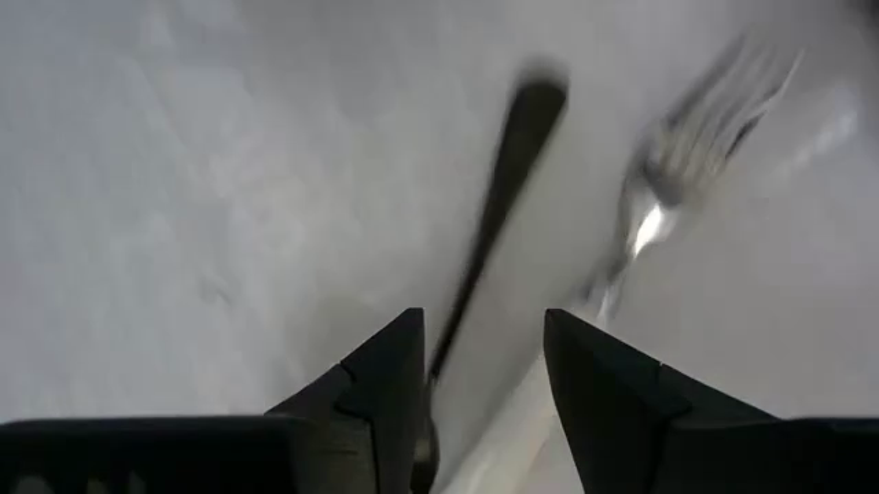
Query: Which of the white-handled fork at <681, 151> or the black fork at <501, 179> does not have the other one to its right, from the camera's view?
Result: the white-handled fork
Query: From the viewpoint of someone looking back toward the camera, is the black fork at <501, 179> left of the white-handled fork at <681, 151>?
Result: no
